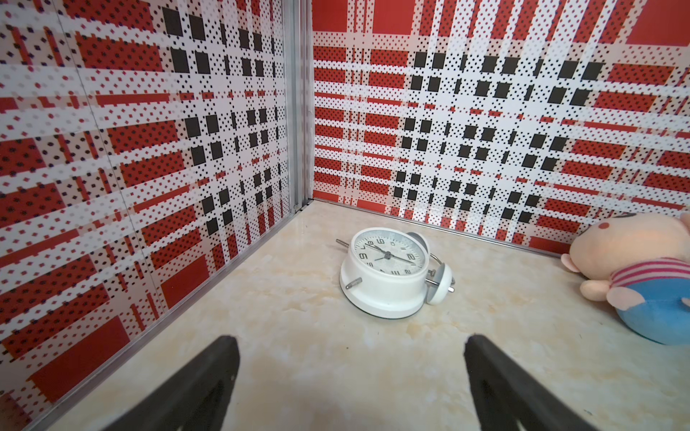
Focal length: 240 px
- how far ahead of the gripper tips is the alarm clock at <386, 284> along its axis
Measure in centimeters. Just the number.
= 14.1
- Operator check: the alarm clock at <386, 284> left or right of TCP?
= right
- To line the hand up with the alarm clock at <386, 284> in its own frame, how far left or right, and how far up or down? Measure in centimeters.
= 4.2 right; 9.7 down
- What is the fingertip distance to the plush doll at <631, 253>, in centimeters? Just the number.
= 41.6
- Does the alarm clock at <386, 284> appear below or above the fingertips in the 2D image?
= above
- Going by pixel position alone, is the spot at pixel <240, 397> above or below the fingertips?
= below
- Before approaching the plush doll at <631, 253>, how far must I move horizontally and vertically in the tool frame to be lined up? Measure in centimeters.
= 35.9 right; 9.3 down
